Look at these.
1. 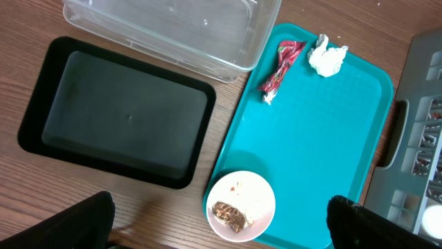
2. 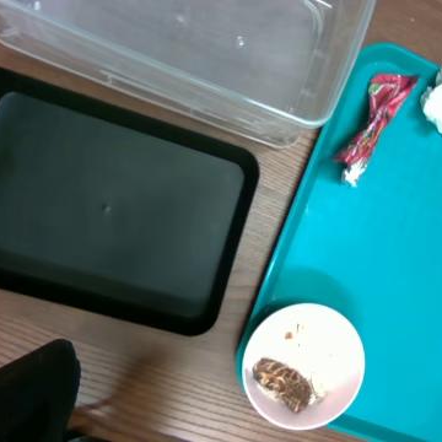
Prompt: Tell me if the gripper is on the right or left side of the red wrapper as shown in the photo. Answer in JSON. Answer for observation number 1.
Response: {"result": "left"}

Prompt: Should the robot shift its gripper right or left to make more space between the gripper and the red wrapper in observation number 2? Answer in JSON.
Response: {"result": "left"}

